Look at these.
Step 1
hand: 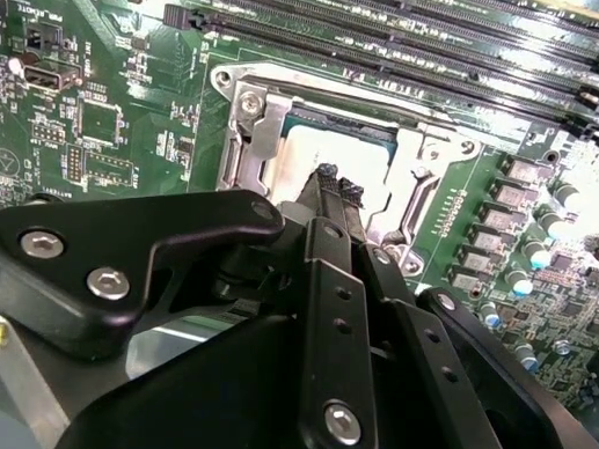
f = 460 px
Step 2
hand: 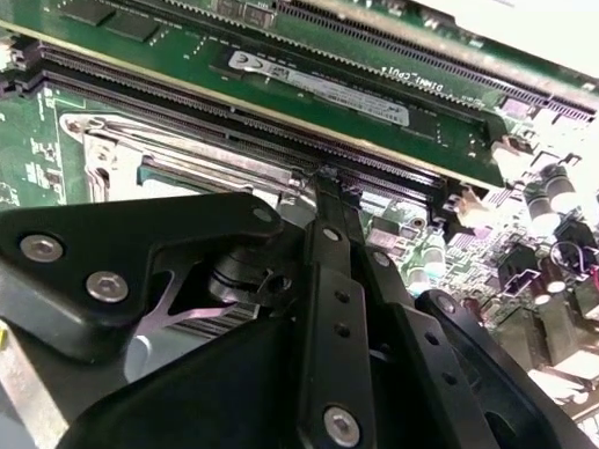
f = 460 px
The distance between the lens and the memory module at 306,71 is 12.2 cm.
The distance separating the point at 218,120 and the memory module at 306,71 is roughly 3.8 cm.
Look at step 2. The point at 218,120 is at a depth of 14.7 cm.
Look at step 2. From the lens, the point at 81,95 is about 14.5 cm away.
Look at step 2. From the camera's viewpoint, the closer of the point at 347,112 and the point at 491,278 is the point at 347,112.
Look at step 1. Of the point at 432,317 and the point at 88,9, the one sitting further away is the point at 88,9.
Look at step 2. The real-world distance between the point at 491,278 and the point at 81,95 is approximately 16.1 cm.
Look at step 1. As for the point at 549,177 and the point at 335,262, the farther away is the point at 549,177.
